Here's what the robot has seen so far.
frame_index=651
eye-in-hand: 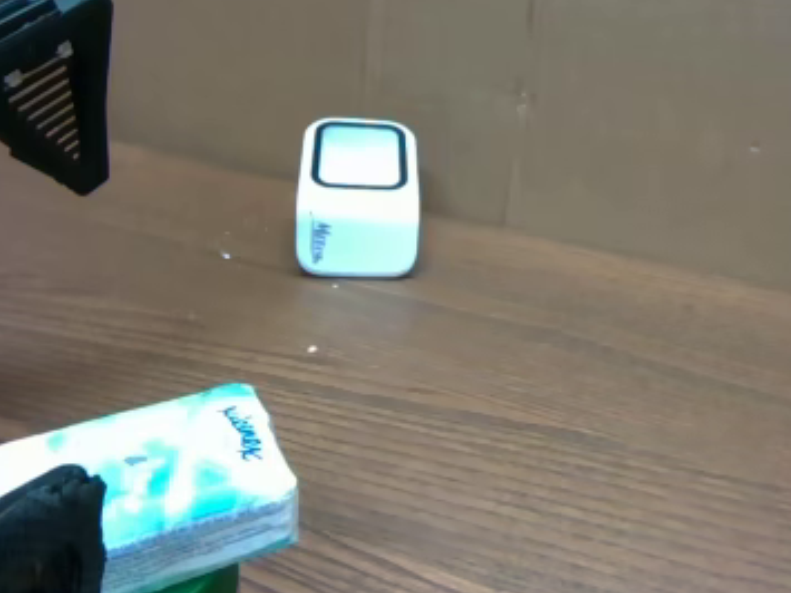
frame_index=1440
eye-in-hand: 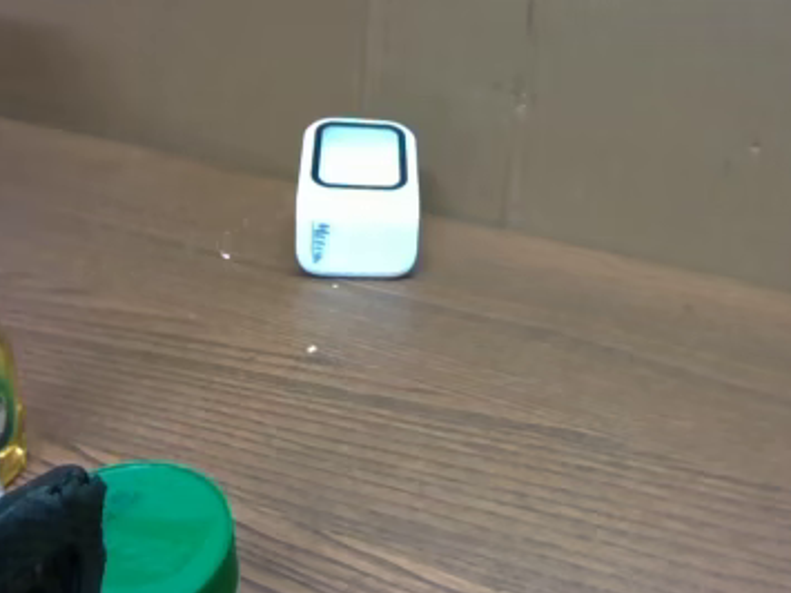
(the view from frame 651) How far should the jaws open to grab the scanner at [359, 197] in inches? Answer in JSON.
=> {"value_in": 3.5}
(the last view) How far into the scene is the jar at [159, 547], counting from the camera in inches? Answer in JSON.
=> {"value_in": 8.0}
